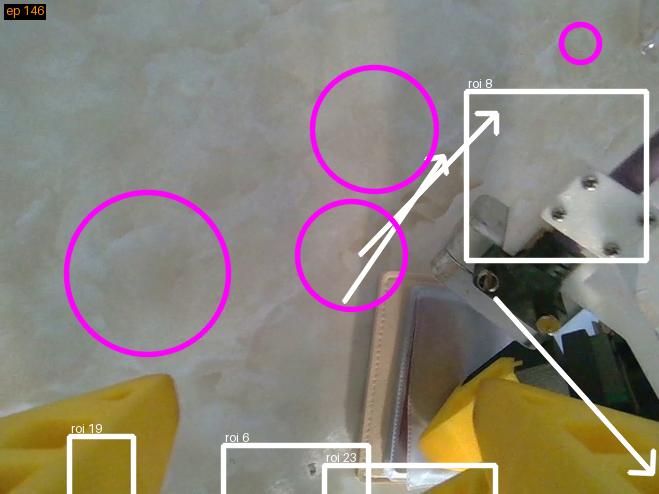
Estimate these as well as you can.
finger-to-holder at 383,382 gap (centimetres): 11.8
